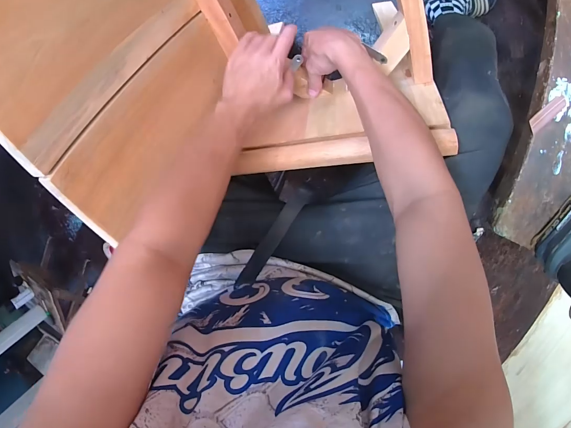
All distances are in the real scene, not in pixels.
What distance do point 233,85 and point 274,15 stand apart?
57.7cm

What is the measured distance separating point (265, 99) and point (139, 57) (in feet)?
0.569

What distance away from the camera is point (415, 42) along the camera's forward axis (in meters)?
0.403

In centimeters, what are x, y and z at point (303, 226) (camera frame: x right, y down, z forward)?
(2.6, 1.8, 45.6)

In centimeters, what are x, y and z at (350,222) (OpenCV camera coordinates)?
(9.2, 1.3, 44.4)

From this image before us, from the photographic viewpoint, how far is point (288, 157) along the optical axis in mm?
455

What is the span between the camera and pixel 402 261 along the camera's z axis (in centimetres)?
28.5

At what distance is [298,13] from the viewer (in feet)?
2.607

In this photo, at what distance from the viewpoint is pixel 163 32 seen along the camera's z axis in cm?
33.9

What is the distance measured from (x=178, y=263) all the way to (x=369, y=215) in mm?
271

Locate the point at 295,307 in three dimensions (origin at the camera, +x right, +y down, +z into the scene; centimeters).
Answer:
(1.4, 10.0, 33.7)

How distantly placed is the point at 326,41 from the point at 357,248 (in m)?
0.286

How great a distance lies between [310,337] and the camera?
0.980 feet

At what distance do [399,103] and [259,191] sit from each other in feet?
0.941

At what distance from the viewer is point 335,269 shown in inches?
17.60

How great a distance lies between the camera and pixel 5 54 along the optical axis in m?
0.165

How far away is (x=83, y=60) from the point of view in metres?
0.247
